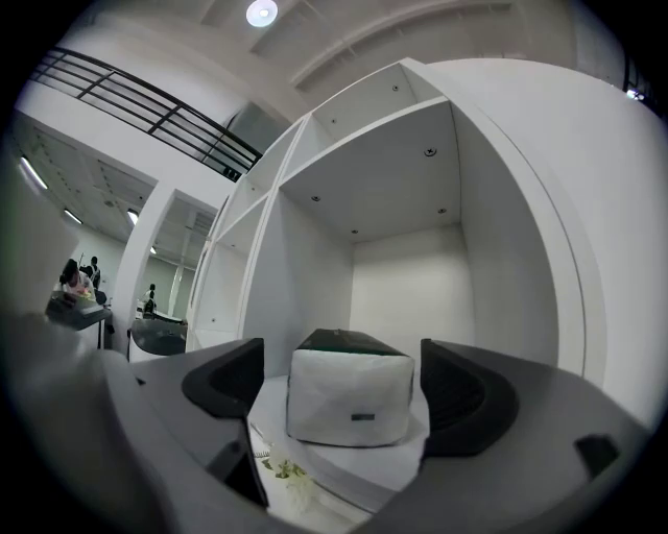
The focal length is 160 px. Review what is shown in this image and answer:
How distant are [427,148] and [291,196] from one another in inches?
8.24

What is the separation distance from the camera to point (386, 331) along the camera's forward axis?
29.5 centimetres

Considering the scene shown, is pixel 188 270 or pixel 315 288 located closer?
pixel 315 288

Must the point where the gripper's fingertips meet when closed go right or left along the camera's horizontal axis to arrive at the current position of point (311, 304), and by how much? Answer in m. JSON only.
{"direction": "left", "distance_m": 0.034}

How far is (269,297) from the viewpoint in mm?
205

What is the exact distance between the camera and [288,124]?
8.548 ft

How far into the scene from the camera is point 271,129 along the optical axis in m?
2.643

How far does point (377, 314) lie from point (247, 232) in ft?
1.276

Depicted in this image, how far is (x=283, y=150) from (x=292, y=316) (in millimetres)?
534

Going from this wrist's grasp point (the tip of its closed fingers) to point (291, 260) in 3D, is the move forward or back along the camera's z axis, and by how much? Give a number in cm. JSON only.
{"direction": "forward", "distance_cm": 13.7}

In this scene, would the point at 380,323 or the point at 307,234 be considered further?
the point at 380,323

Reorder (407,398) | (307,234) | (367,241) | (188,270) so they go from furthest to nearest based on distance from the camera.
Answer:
(188,270), (367,241), (307,234), (407,398)

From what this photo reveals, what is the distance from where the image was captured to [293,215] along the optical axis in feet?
0.830

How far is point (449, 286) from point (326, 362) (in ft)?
0.862

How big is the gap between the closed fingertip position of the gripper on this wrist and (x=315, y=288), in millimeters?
175

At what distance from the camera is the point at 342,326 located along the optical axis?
327 millimetres

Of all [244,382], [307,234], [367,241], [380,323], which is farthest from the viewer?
[367,241]

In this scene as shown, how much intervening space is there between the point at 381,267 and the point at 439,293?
13.3 centimetres

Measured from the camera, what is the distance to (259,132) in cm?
263.4

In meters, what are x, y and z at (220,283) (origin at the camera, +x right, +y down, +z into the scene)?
(-0.402, 0.057, 0.480)

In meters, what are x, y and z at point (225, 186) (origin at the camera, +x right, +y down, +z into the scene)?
(-1.376, -1.014, 1.624)

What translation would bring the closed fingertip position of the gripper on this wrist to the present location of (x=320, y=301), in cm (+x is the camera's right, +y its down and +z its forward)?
(-2.0, 1.1, 17.7)

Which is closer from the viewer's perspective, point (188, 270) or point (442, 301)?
point (442, 301)

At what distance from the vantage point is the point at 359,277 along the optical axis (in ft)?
1.211

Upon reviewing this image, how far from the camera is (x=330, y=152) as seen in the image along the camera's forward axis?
0.168m

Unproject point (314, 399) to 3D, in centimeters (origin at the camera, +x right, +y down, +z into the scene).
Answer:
(-1.6, 10.1, 9.8)

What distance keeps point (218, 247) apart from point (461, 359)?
0.649 metres
